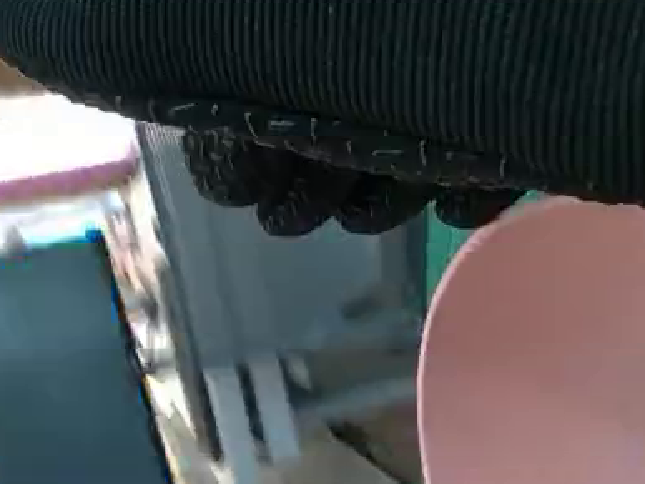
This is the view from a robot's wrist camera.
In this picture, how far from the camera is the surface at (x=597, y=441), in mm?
196
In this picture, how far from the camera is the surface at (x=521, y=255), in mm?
172
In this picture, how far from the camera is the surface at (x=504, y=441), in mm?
202
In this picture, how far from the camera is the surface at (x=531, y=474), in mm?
201
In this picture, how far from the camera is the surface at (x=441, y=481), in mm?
207
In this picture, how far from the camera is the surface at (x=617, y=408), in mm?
191
